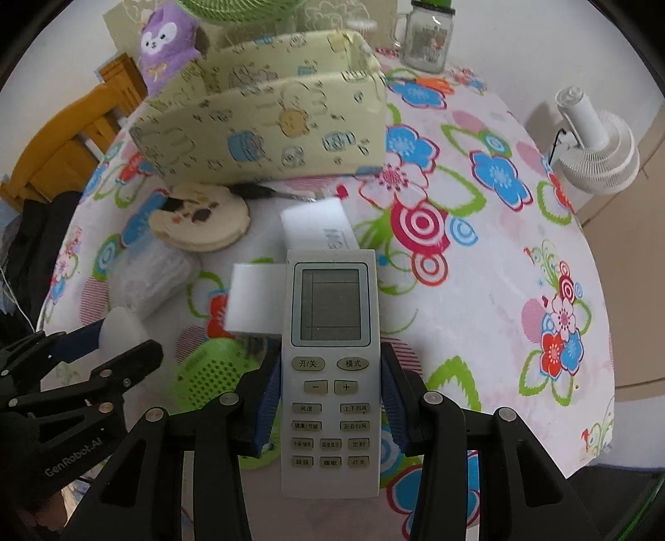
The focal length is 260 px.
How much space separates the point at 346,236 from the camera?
6.36 inches

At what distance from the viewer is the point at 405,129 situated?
235mm

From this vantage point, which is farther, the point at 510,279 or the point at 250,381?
the point at 510,279

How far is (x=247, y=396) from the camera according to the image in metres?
0.08

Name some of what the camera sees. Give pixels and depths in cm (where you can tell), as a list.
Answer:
- white fan (599,141)
- white air-conditioner remote (330,374): 10.3 cm

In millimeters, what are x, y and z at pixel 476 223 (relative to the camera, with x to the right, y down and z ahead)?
(126, -53, 192)

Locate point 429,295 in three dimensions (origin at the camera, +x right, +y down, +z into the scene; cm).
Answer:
(7.0, 0.8, 17.3)

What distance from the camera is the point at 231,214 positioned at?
0.18 m

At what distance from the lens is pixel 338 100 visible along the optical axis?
0.434ft

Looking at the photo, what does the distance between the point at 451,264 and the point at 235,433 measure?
0.584 ft

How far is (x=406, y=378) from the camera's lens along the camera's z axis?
88mm

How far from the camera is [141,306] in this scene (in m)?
0.16

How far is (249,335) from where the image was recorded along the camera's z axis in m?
0.15

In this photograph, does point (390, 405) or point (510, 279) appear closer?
point (390, 405)

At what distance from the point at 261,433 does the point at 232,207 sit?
0.562ft

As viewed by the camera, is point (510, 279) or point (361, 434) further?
point (510, 279)

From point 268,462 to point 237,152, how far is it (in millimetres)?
221

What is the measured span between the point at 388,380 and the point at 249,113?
173 mm
